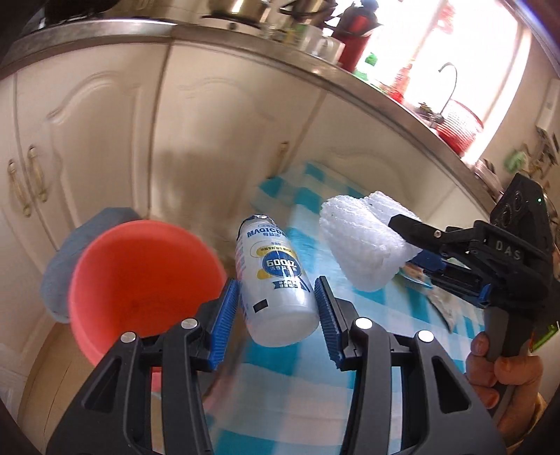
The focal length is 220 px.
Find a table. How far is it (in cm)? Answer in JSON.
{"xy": [291, 389], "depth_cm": 13.2}
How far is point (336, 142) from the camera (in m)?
0.445
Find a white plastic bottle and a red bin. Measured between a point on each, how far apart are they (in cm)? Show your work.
White plastic bottle: at (275, 280), depth ≈ 10.6 cm
Red bin: at (140, 280), depth ≈ 33.6 cm
Gap in the image plane ≈ 26.4 cm
Depth gap = 33.6 - 10.6 = 23.0 cm
Total distance = √(gap in the image plane² + depth gap²) = √(26.4² + 23.0²) = 35.0 cm
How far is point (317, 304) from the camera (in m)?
0.107
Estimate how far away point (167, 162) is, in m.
0.589
